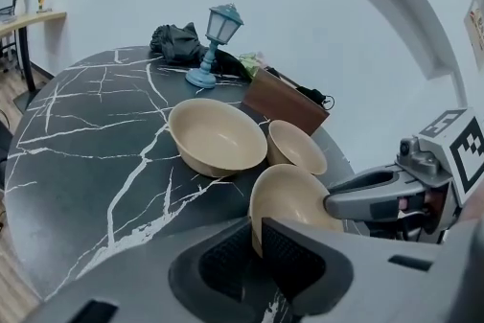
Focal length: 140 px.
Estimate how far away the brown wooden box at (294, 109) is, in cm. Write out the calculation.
True size ~ 19.4 cm
Edges: (250, 85), (320, 124)
Apparent size = sqrt((320 - 250)**2 + (124 - 85)**2) = 80 px
Distance = focal length * true size / apparent size = 140 * 19.4 / 80 = 34.0 cm
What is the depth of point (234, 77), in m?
0.47
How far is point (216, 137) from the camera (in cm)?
20.1
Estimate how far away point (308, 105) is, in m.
0.32
